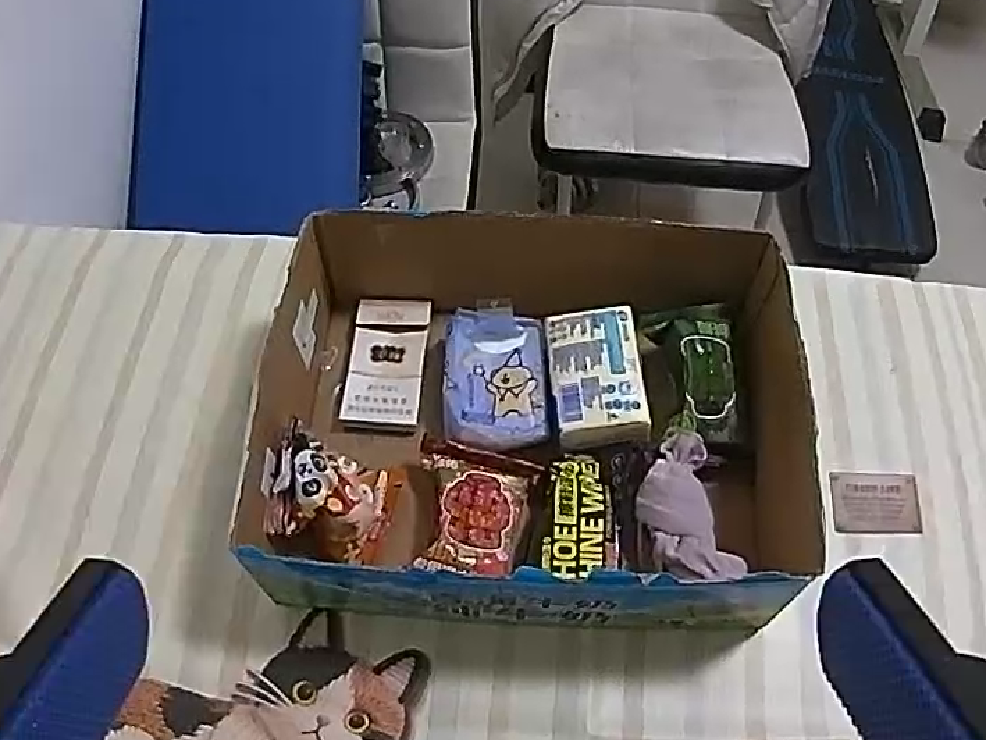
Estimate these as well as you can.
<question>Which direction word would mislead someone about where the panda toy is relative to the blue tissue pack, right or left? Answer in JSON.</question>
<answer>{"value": "right"}</answer>
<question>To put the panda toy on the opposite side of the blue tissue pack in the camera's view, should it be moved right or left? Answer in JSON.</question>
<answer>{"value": "right"}</answer>
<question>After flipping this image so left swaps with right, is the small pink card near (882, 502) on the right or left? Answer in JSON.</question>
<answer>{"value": "left"}</answer>
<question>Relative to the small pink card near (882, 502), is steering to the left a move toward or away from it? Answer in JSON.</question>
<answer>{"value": "away from"}</answer>
